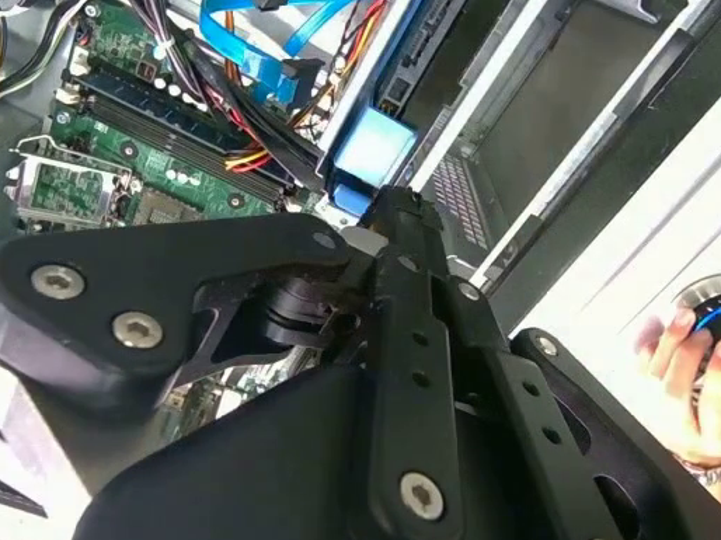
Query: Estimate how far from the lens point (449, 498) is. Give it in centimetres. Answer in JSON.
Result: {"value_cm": 6.4}
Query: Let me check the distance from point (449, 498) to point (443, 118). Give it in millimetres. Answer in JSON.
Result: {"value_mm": 164}
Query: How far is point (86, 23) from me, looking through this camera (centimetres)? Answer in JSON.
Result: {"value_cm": 31.7}
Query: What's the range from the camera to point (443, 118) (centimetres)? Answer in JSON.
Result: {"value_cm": 20.4}
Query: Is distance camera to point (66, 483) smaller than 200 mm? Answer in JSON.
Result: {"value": true}
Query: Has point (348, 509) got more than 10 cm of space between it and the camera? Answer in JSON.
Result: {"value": false}
